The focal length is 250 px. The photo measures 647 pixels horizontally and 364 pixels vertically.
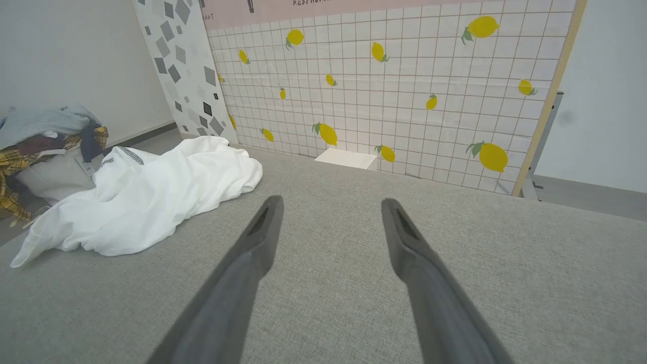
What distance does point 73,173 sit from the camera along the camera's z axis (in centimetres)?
115.1

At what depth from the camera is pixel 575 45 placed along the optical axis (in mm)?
674

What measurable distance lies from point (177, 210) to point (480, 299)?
0.348m

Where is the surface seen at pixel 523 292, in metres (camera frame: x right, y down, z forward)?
(0.174, 0.098, 0.211)

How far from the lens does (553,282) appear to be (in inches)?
8.51

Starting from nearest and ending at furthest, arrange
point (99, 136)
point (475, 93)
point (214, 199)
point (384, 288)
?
point (384, 288) < point (214, 199) < point (475, 93) < point (99, 136)

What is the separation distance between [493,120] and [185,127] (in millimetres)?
1606

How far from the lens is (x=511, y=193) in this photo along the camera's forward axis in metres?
0.785

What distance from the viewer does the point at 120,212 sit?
0.315 m

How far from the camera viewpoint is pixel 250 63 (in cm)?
106.3

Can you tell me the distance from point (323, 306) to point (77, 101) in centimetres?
200.4

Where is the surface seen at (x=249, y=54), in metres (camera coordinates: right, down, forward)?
(-0.309, -0.525, 1.045)

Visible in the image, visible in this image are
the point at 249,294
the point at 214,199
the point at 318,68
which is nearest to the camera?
the point at 249,294

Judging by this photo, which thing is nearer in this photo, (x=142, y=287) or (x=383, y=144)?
(x=142, y=287)

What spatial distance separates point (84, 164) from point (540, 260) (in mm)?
1690

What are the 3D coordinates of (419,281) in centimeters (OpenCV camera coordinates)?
(2.8, 3.0, 7.3)

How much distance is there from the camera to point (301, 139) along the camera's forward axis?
113.1 cm

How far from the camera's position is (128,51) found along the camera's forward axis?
62.31 inches

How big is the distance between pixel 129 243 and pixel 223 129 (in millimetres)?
1174

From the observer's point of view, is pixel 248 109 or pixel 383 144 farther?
pixel 248 109

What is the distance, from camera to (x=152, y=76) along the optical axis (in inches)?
68.52

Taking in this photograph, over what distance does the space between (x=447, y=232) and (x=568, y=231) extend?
0.139 m
